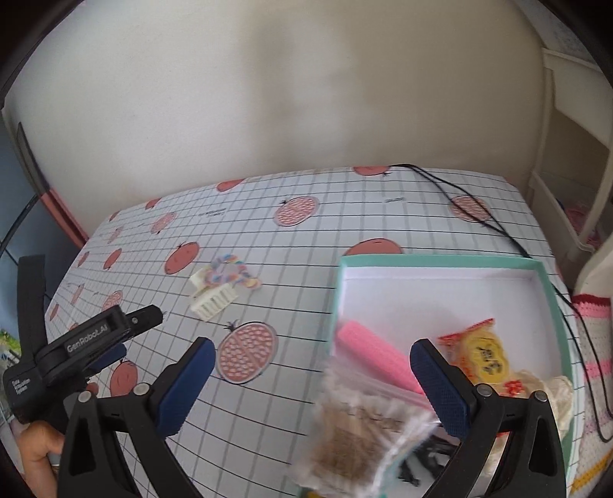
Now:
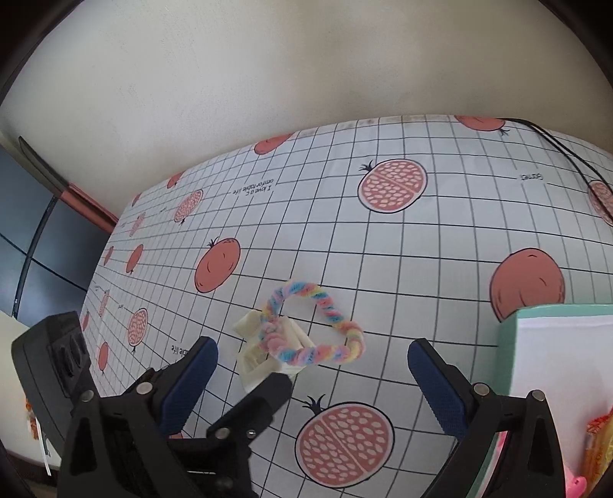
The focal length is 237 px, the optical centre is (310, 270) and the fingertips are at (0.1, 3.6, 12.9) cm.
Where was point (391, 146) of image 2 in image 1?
[303, 189]
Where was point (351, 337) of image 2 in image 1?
[255, 287]
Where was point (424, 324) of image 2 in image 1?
[297, 278]
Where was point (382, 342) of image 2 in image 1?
[272, 288]
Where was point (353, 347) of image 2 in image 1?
[255, 291]
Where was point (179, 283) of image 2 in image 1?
[152, 271]
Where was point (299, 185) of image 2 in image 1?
[241, 212]
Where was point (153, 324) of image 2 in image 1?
[127, 299]
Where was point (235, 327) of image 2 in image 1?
[189, 290]
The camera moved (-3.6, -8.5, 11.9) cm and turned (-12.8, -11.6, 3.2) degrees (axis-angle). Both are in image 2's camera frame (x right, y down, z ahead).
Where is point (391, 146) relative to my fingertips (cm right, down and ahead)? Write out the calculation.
In image 1: (303, 189)
Lens distortion: too large to triangulate
Depth by eye ≈ 21.5 cm
Right of the camera ≈ 8.6 cm
Down from the camera ≈ -13.1 cm
From the fingertips = (right, down, depth) − fingertips = (8.6, -13.1, 21.5) − (0.1, 3.6, 12.9) = (8.5, -16.7, 8.6) cm
Between the fingers? no
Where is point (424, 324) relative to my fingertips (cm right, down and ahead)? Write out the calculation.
In image 1: (297, 278)
Lens distortion: significant, but it mostly cancels in the depth
With the camera's turn undone = (297, 278) rotated by (12.8, 11.6, -3.2) degrees = (345, 224)
Shift in y = 224 − 324 = -100 px
Pixels from centre = 224 − 270 = -46 px
Depth = (focal length × move down − pixels from centre × move ahead) ÷ shift = (237 × (-8.5) − (-46) × 11.9) ÷ (-100) = (-2014.5 − (-547.4)) ÷ (-100) = -1467.1 ÷ (-100) = 14.7 cm
Right of the camera ≈ 7.9 cm
Down from the camera ≈ 3.7 cm
From the fingertips = (right, down, depth) − fingertips = (7.9, 3.7, 14.7) − (0.1, 3.6, 12.9) = (7.8, 0.1, 1.8) cm
Between the fingers? no
